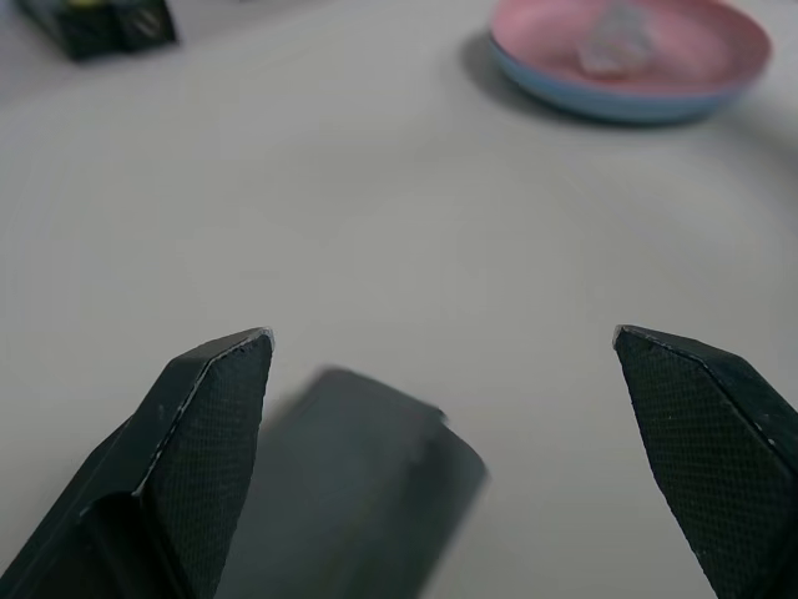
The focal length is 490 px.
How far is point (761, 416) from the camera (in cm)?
6.4
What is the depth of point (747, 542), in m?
0.064
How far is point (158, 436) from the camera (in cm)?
6.1
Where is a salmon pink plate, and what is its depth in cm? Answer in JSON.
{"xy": [632, 61], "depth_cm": 33.2}
